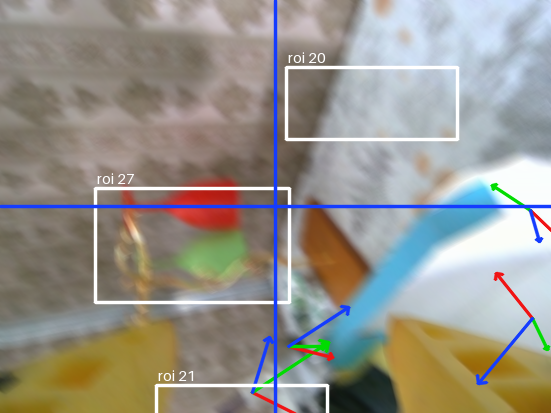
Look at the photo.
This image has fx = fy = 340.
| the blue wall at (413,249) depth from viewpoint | 193 mm |
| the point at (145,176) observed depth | 599 mm |
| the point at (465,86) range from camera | 313 mm |
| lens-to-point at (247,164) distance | 646 mm |
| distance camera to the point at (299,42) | 484 mm |
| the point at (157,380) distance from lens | 81 mm |
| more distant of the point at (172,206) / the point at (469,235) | The point at (172,206) |
